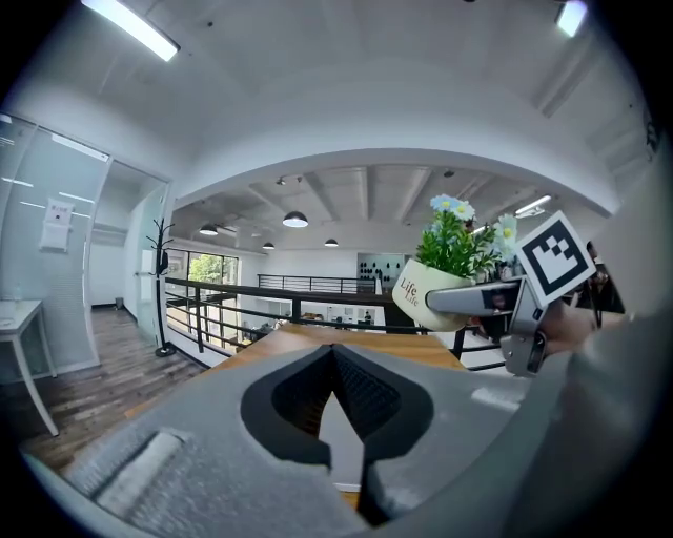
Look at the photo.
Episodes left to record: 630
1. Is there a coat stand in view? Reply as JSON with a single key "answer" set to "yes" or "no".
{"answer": "yes"}
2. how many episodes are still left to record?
There are 630 episodes left to record.
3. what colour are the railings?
Black
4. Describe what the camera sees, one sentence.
A gripper's jaws are in the foreground above a wooden surface, with a potted plant held by another gripper on the right and a bright office with black railings behind.
5. Which one is more distant from the lens: the spot at pixel (413, 184) or the pot @ (419, 294)?
the spot at pixel (413, 184)
